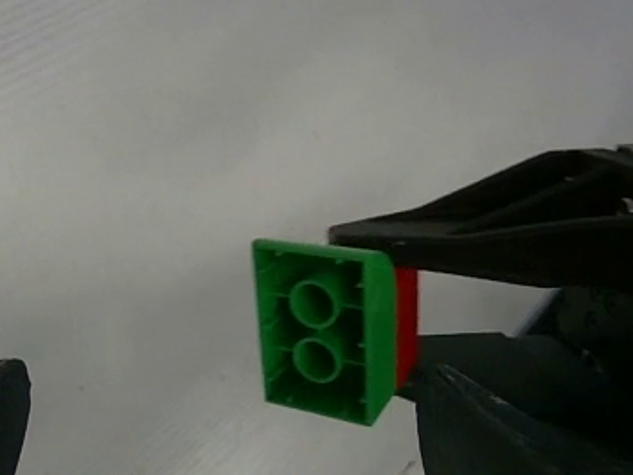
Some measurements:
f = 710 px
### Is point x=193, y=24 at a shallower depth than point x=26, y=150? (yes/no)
No.

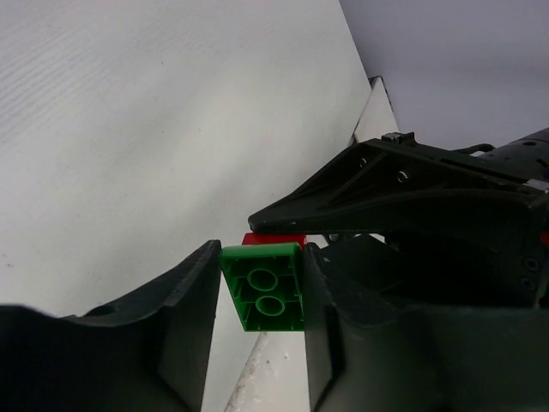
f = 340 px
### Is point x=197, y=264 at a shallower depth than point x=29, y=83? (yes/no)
Yes.

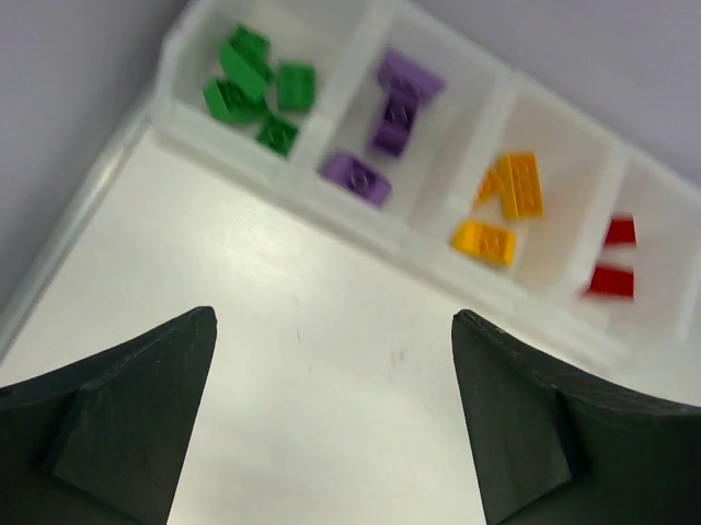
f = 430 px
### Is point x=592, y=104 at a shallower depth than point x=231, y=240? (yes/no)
No.

